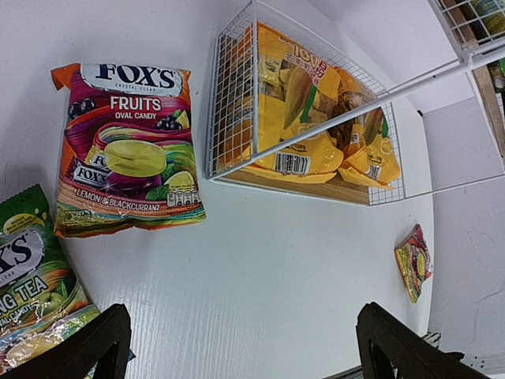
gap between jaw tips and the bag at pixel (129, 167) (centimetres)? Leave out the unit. 15.3
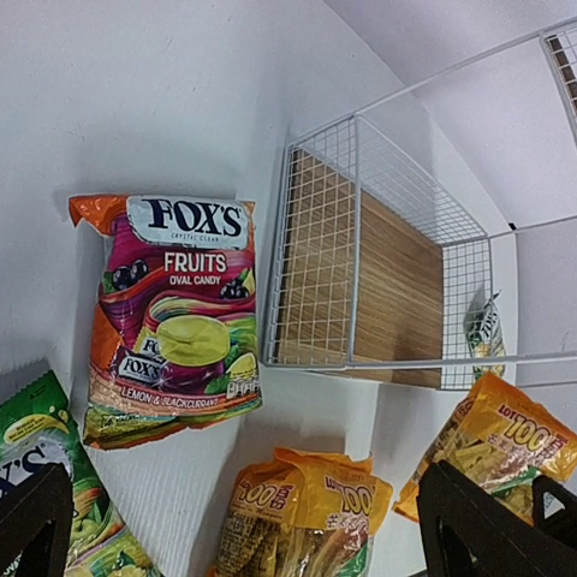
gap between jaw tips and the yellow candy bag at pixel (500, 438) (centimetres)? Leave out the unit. 30.8
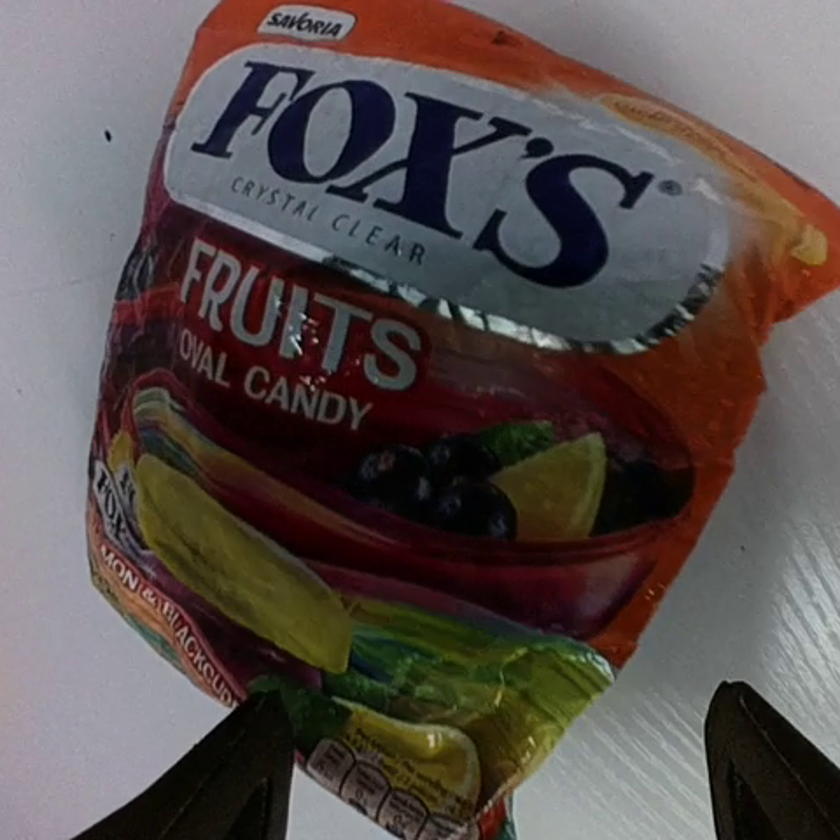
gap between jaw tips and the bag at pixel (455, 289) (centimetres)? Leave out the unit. 7.2
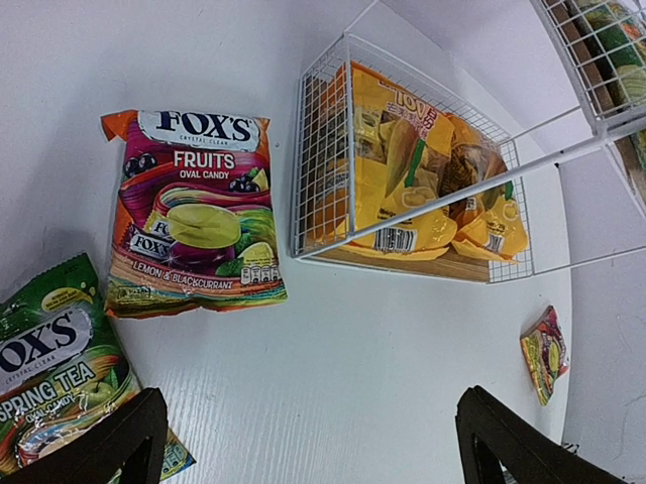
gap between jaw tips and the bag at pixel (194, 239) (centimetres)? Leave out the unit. 15.4
